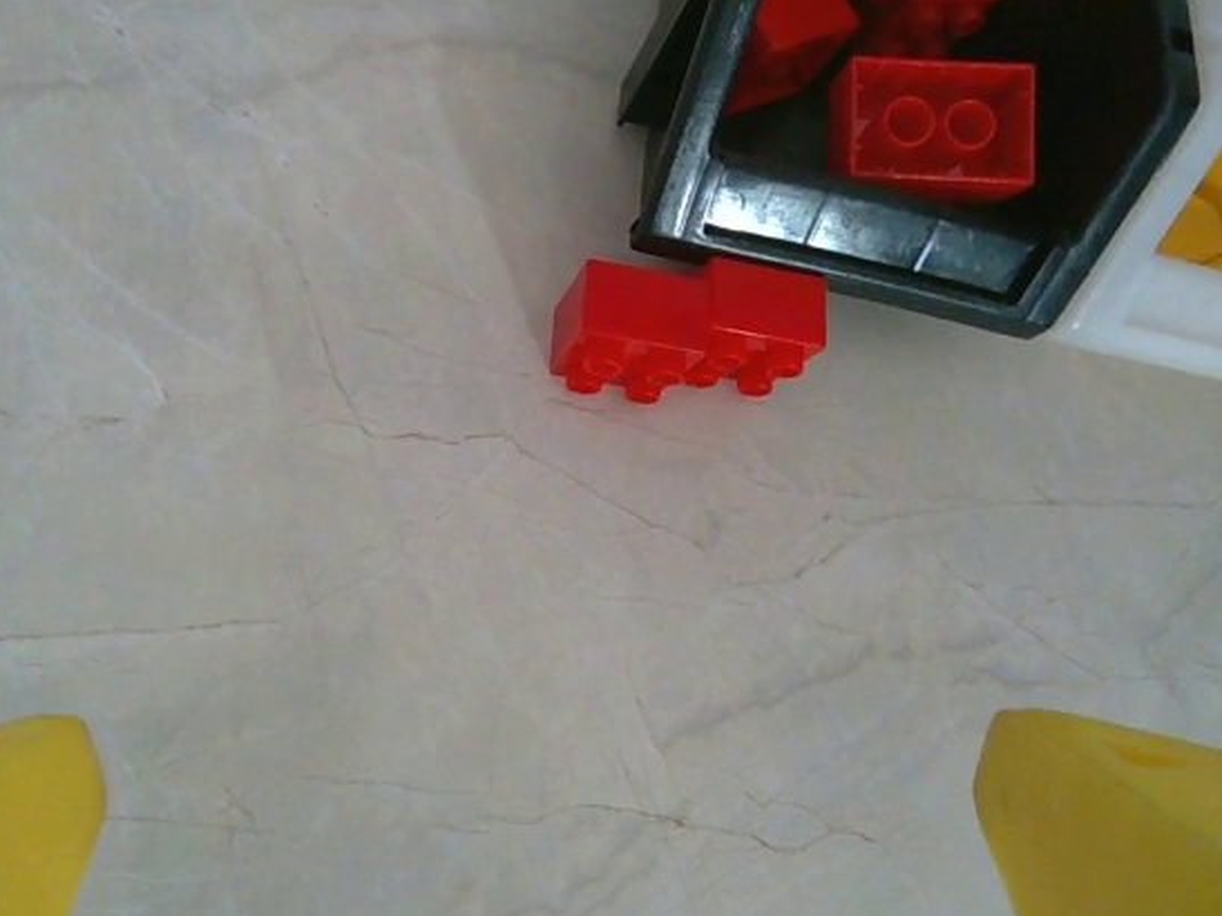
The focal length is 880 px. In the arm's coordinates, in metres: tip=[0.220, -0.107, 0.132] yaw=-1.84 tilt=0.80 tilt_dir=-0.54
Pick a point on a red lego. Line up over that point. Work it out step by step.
Red lego: at (941, 130)
Going straight down, the gripper lands at: (397, 734)
Offset right in the image ≈ 0.127 m
Offset up in the image ≈ 0.146 m
Image right, in the arm's axes = (cos(yaw), sin(yaw)) = (cos(-1.84), sin(-1.84)) = (-0.266, -0.964)
Image up, in the arm's axes = (-sin(yaw), cos(yaw)) = (0.964, -0.266)
Move = offset right * image right + offset up * image up = 0.127 * (-0.266, -0.964) + 0.146 * (0.964, -0.266) = (0.107, -0.161) m
New position = tip + move = (0.220, -0.107) + (0.107, -0.161) = (0.327, -0.268) m
Distance to move = sqrt(0.107^2 + (-0.161)^2) = 0.193 m
Lined up before the move (within 0.02 m)? 0.193 >= 0.02, so no
